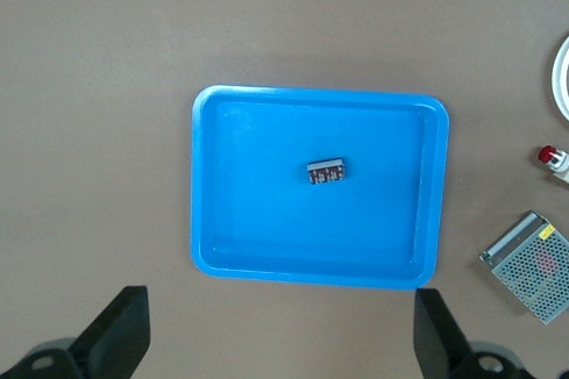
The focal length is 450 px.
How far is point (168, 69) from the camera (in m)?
0.62
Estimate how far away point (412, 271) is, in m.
0.62
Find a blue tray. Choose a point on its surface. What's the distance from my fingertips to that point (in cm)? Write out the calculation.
Where the fingertips would meet: pixel (281, 313), depth ≈ 16.4 cm
Blue tray: pixel (358, 230), depth ≈ 63.5 cm
Ahead = object depth - fingertip depth = 63.5 - 16.4 = 47.1 cm
Right of the fingertips ≈ 8.0 cm
Down from the fingertips ≈ 6.1 cm
Total distance = sqrt(ahead^2 + right^2 + down^2) = sqrt(47.1^2 + 8.0^2 + 6.1^2) = 48.2 cm
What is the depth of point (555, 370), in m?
0.65
